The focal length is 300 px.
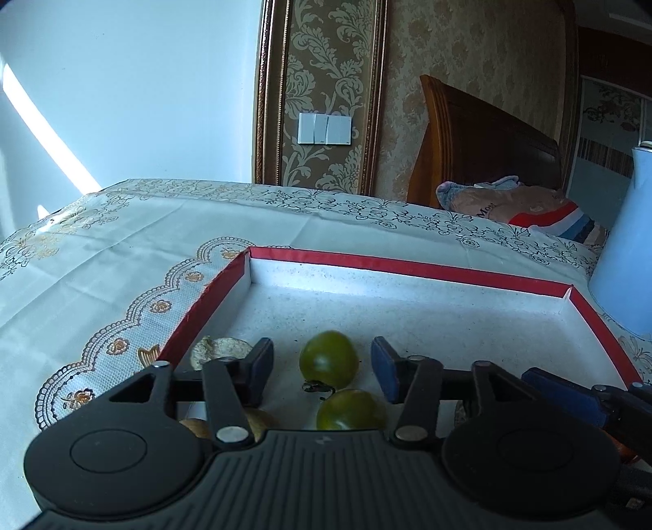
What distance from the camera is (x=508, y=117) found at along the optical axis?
1262 millimetres

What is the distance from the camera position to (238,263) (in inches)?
9.02

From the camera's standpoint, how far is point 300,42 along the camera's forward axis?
652 millimetres

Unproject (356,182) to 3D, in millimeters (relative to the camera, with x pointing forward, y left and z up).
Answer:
(964, -111, 291)

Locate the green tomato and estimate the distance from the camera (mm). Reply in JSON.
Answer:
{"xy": [329, 365], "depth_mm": 153}

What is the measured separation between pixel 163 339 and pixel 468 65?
1.511 meters

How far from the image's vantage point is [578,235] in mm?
1157

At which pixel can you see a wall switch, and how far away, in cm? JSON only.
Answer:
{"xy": [324, 128], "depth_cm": 81.3}

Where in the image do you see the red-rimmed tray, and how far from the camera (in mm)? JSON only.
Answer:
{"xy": [408, 267], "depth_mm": 243}

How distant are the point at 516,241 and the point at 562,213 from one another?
1191 mm

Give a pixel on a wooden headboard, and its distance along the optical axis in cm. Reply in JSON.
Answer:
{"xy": [481, 150], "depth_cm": 113.8}

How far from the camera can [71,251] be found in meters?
0.285

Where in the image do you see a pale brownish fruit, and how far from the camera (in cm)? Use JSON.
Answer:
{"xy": [260, 420], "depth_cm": 12.2}

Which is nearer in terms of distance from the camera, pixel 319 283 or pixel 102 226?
pixel 319 283

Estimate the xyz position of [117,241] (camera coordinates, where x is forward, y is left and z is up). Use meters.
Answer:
(0.315, 0.253, 0.037)

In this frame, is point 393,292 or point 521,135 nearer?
point 393,292

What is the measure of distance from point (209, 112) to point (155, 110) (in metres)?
0.148

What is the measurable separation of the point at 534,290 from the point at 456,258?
119 millimetres

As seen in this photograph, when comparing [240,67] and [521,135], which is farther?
[521,135]

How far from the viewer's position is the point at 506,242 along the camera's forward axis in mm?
414

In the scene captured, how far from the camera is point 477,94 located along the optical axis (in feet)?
3.755

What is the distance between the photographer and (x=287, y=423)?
147mm

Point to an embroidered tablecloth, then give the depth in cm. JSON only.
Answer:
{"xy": [123, 244], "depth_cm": 30.9}
